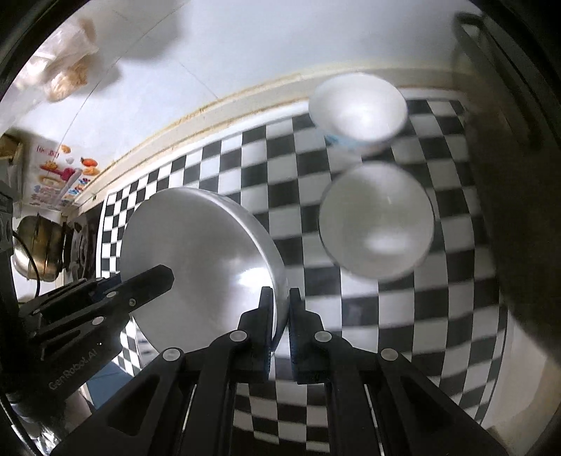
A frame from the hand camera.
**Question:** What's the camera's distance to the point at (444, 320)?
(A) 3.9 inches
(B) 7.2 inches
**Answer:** B

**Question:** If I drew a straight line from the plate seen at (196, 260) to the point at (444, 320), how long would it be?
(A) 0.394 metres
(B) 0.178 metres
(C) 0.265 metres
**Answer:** C

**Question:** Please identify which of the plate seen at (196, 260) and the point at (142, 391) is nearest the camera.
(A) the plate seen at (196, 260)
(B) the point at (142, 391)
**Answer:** B

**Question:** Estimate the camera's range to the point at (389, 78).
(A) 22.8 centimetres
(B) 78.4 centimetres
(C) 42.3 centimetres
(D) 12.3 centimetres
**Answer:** A

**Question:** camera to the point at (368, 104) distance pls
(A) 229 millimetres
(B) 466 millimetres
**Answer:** A

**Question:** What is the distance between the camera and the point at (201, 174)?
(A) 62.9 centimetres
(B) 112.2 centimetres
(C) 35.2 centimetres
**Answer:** C

